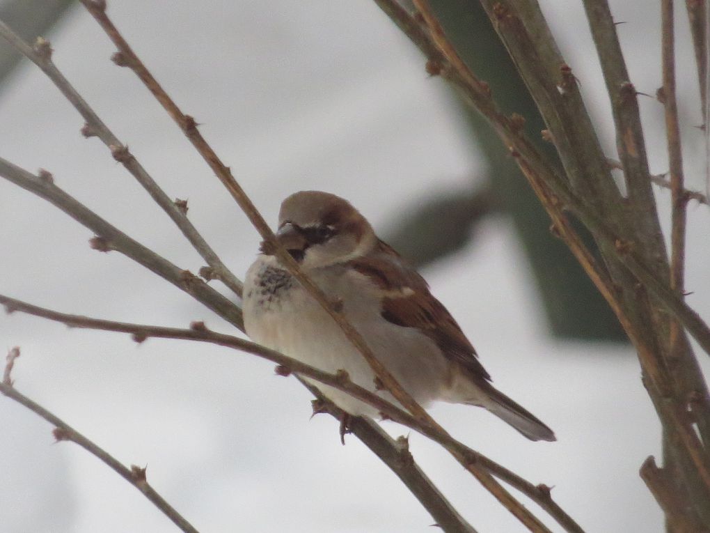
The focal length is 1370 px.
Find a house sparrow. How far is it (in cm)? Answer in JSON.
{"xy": [369, 310], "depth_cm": 49.4}
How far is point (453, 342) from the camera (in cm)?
52.0
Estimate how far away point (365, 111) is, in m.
0.692
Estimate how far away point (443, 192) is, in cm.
66.3
